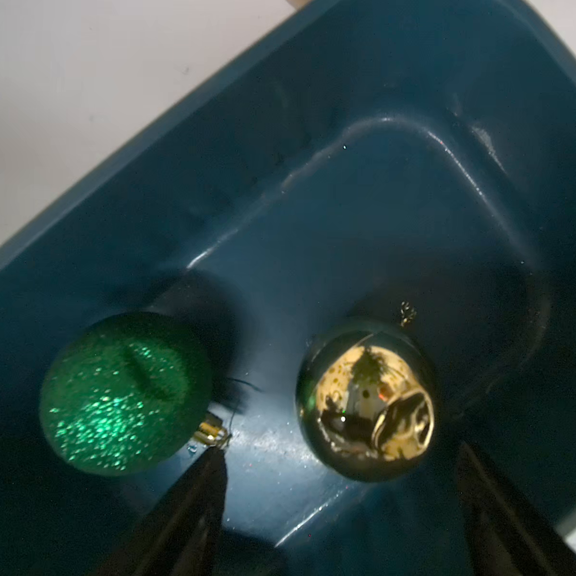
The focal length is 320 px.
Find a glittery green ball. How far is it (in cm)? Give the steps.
Position in the image: (126, 387)
Edge pixels: (79, 338), (173, 452)
Size in pixels = sqrt((173 - 79)**2 + (452 - 338)**2) = 148 px
True size ~ 5.4 cm
Distance from the camera = focal length * true size / size in pixels = 320 * 5.4 / 148 = 11.7 cm
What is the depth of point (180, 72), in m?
0.173
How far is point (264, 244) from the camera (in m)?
0.167
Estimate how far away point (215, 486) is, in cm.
9.2
